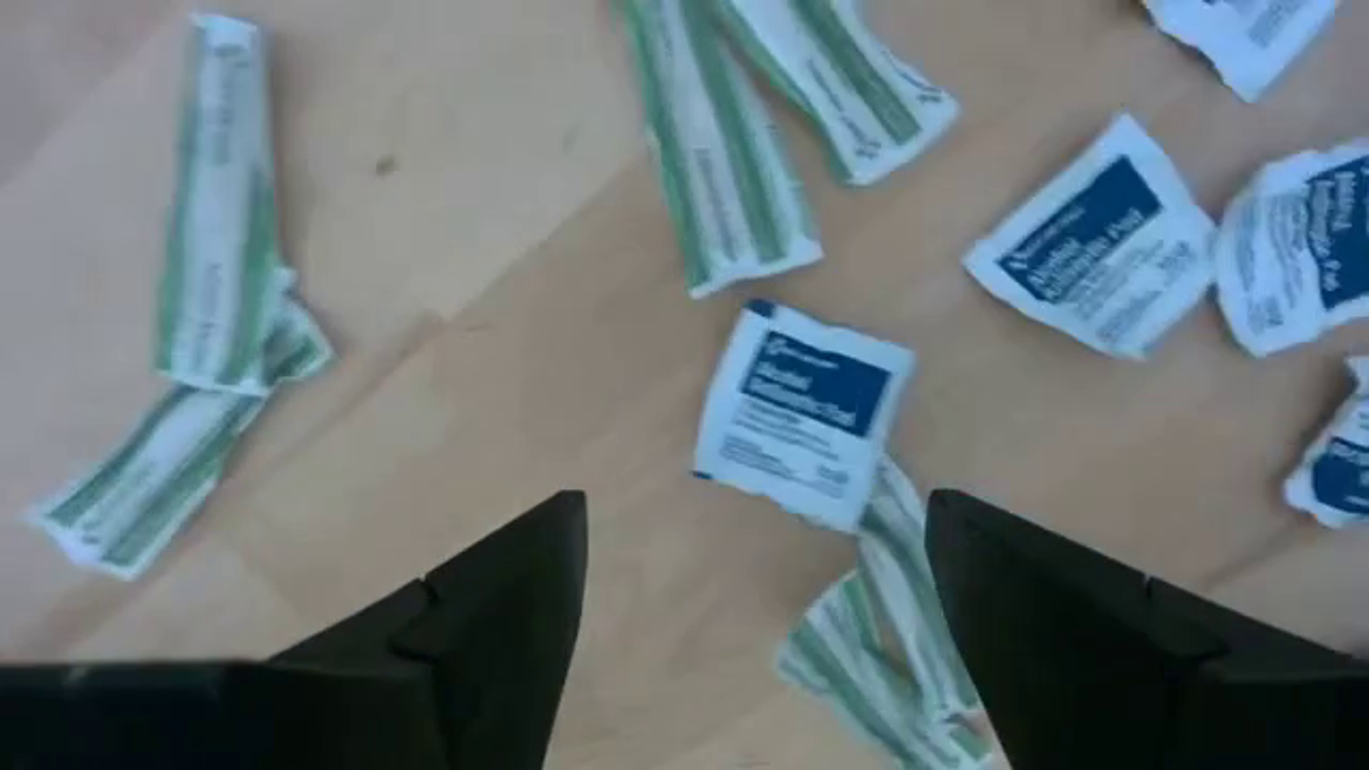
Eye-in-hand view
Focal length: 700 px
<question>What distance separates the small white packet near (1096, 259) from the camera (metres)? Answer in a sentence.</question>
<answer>The distance from the camera to the small white packet near (1096, 259) is 0.169 m.</answer>
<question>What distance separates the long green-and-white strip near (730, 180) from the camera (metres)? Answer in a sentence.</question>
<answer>The distance from the camera to the long green-and-white strip near (730, 180) is 0.163 m.</answer>
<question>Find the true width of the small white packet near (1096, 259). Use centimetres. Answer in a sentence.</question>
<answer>The physical width of the small white packet near (1096, 259) comes out to 4.6 cm.</answer>
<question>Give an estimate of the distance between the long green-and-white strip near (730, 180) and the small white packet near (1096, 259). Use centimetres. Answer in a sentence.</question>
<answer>In the real scene, the long green-and-white strip near (730, 180) and the small white packet near (1096, 259) are separated by 9.2 cm, point to point.</answer>
